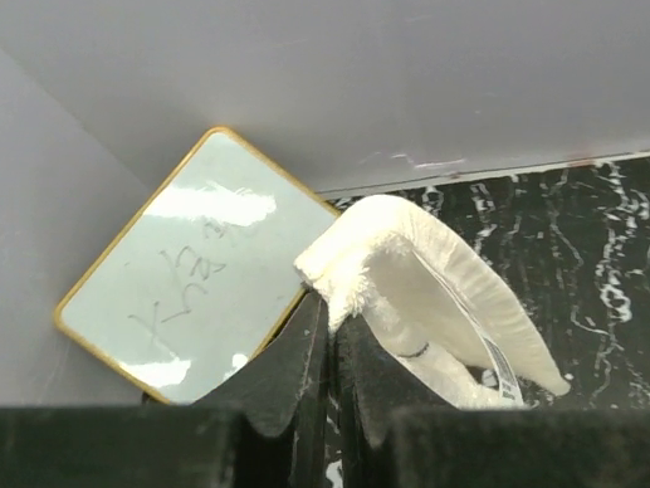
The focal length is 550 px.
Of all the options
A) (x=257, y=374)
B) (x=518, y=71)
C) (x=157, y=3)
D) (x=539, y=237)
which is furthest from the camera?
(x=539, y=237)

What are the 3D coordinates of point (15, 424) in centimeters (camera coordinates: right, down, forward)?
(-1.9, 1.1, 3.4)

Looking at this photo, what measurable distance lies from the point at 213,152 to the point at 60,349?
0.281 meters

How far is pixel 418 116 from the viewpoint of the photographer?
2.078 ft

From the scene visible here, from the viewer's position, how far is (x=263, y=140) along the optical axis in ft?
2.258

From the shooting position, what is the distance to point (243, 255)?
0.653 m

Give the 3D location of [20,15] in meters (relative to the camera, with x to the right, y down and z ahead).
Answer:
(-0.300, -0.225, 0.535)

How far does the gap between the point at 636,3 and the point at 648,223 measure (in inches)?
9.44

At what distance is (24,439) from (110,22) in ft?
1.944

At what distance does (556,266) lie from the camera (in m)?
0.605

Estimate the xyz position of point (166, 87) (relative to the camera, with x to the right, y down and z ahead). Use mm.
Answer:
(-179, -178, 618)

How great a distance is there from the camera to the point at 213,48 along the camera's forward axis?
0.566 meters

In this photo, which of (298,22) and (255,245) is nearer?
(298,22)

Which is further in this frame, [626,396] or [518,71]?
[518,71]

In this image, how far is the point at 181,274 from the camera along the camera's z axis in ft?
2.084

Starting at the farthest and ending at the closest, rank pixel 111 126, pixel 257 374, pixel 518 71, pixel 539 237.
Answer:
1. pixel 111 126
2. pixel 539 237
3. pixel 518 71
4. pixel 257 374

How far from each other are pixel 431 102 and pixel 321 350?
555 mm

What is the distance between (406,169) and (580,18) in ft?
0.908

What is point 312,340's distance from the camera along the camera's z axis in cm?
10.5

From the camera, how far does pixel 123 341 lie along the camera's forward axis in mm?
610

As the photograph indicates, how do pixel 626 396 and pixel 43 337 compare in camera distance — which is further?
pixel 43 337

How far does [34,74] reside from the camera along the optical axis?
0.605 metres

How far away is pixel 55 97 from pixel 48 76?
0.033m
